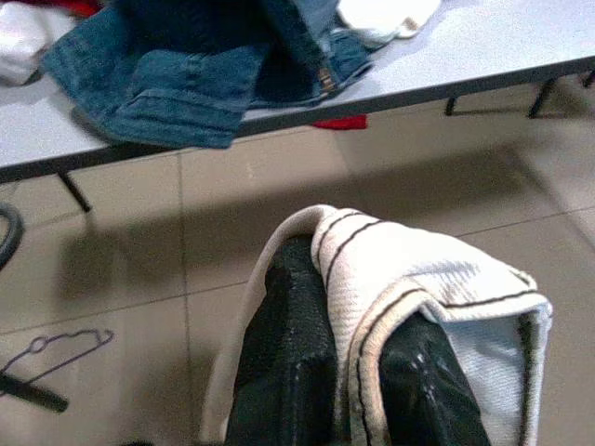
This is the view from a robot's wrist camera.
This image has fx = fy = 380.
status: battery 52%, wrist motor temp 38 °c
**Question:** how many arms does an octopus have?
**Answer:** eight arms

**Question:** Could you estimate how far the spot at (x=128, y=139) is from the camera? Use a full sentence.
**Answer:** The spot at (x=128, y=139) appears at a camera distance of 26.7 cm.

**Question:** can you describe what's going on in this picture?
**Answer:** a black gripper is holding a piece of pale fabric with dark stitching in front of a light-topped table. some clothes are piled on the table, and the floor below has large beige tiles. a thin purple wire shape, maybe a hanger, shows at the lower left.

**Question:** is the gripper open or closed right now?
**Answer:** looks closed, gripping some fabric

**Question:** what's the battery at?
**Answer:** 52%

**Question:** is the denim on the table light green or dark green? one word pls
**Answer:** blue

